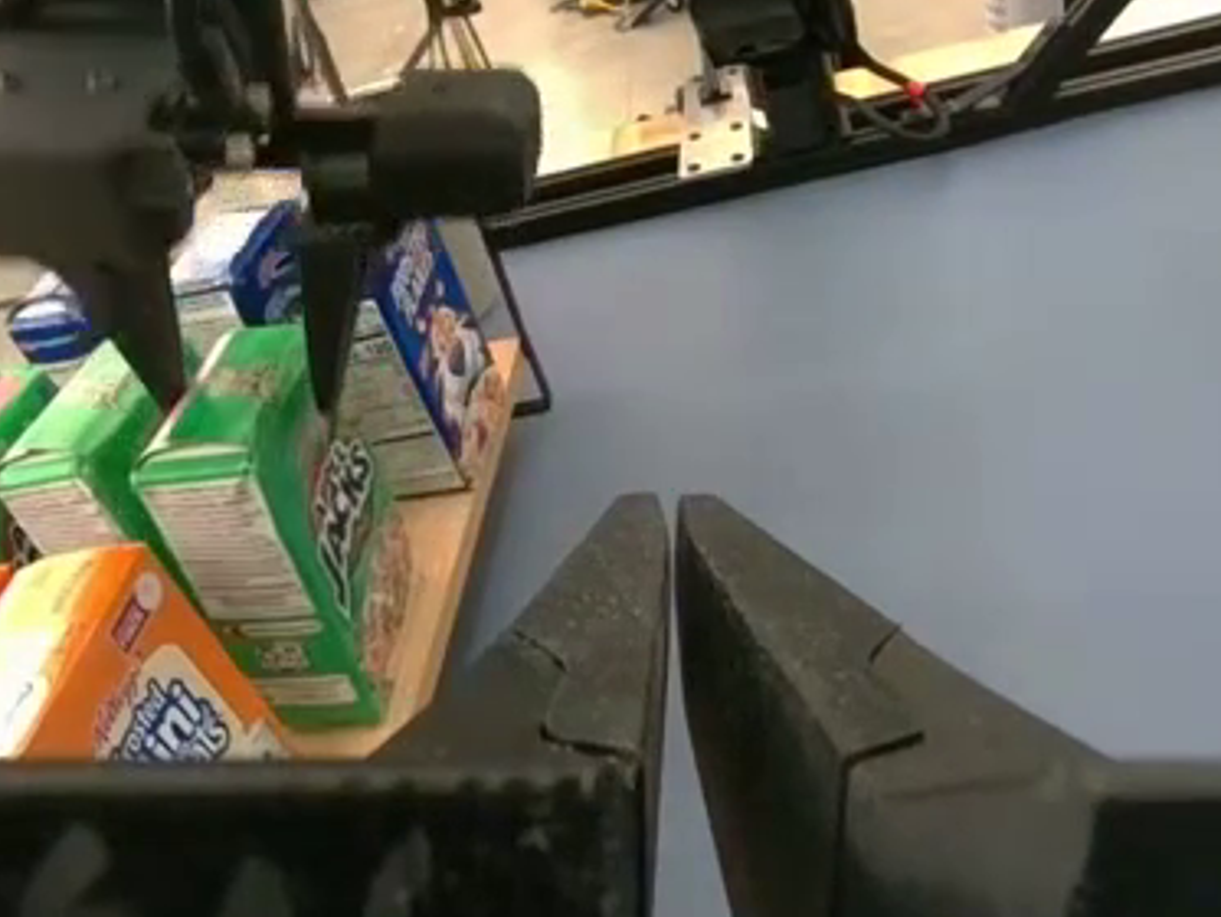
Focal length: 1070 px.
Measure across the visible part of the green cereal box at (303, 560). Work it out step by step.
True size ≈ 12.7 cm
Opposite edges: (197, 375), (385, 701)
Apparent size = √((385 − 197)² + (701 − 375)²) = 376 px
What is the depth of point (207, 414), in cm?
32.6
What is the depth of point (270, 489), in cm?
31.8
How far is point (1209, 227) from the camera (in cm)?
52.5
